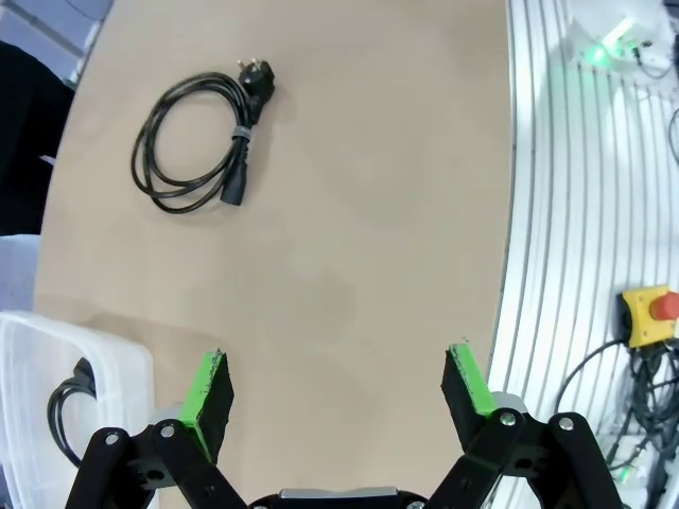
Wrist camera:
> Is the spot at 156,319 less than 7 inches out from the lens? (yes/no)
No.
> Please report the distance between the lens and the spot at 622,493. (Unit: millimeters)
338 millimeters, roughly.
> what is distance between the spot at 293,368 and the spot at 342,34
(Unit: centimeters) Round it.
Looks like 38 centimeters.
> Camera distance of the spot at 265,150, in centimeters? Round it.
40 centimeters.
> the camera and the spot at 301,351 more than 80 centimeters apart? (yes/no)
No.
